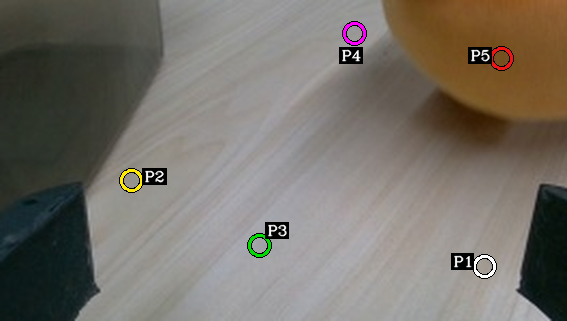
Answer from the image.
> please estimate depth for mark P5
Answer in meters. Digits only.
0.182
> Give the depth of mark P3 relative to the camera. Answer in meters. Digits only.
0.195
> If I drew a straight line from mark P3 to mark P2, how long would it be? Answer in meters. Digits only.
0.076
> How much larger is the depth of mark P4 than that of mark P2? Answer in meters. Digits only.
0.104
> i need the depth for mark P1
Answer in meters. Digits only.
0.185
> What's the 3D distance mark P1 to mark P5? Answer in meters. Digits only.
0.081
